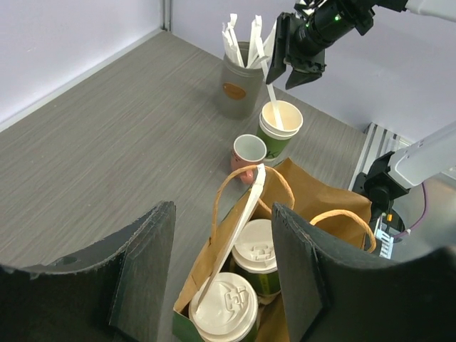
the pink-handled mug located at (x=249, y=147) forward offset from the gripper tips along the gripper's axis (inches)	13
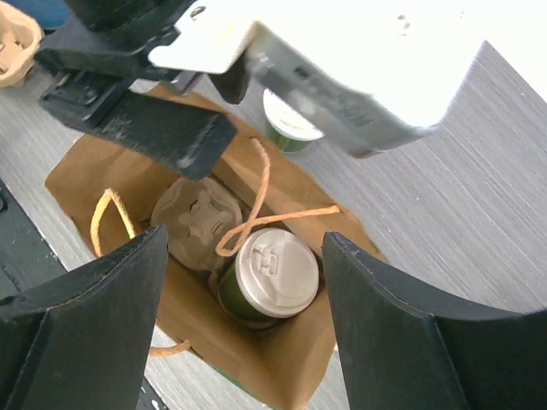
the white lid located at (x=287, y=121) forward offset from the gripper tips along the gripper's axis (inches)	10
